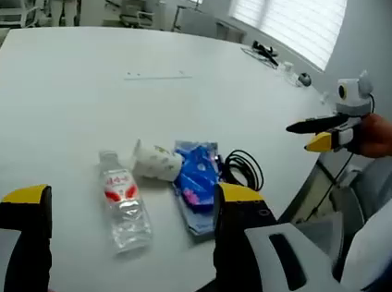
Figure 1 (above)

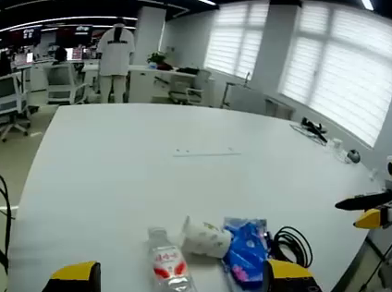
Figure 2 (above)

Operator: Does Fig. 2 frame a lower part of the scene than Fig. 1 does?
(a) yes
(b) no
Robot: b
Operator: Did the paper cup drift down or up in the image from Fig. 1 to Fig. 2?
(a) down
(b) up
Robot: a
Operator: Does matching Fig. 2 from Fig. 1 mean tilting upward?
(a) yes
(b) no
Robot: a
